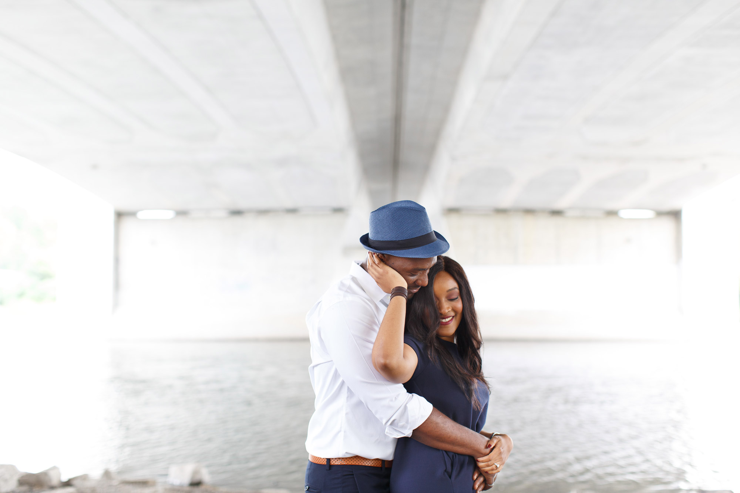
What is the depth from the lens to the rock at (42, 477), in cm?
480.9
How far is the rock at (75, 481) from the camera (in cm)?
506.6
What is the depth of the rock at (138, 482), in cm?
502.7
